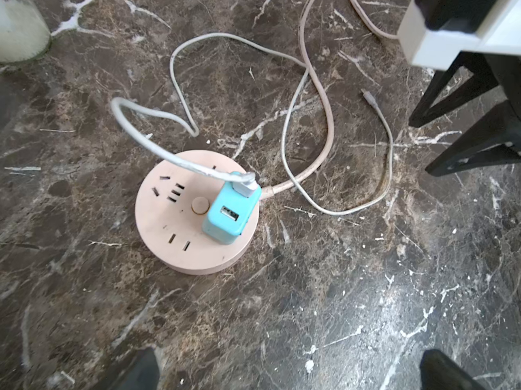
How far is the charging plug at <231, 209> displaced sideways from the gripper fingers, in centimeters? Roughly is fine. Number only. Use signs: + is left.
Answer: +4
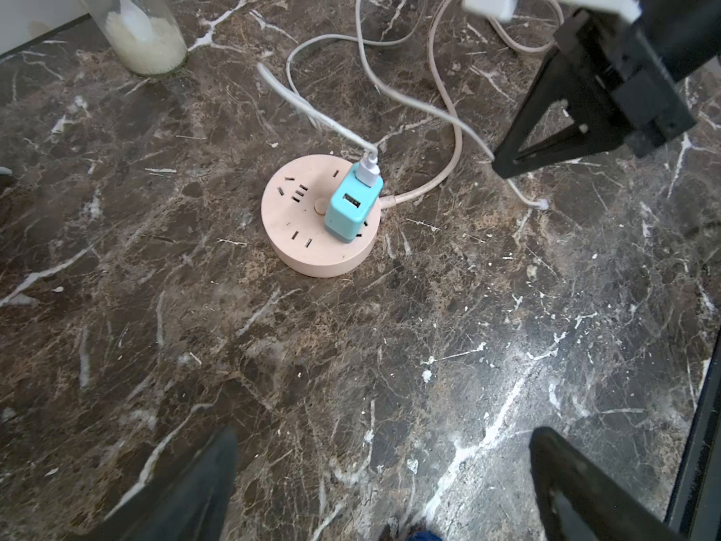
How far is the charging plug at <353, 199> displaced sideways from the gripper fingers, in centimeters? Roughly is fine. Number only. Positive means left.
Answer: +2
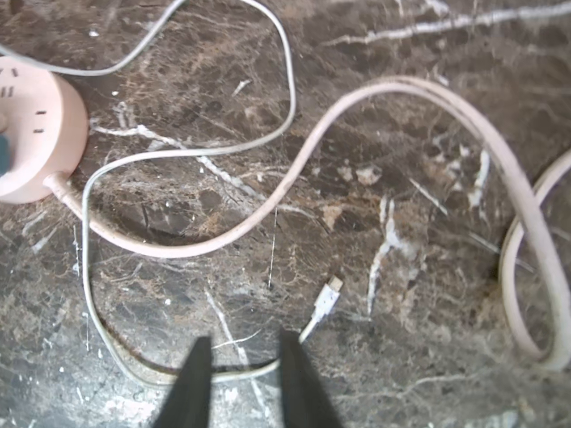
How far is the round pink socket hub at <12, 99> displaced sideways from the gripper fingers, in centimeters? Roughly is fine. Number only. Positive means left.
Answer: +17
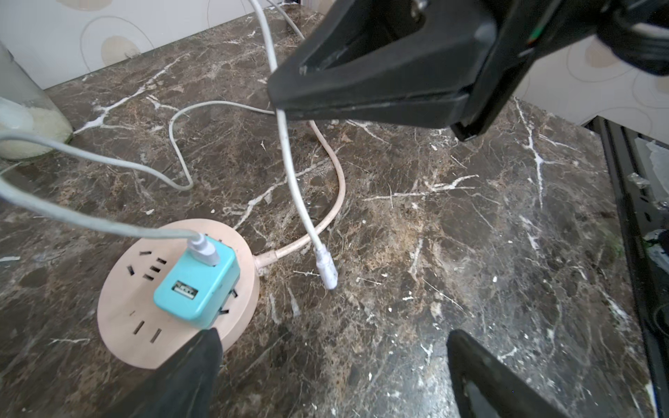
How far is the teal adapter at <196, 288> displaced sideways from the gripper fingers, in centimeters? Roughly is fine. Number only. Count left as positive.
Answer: +7
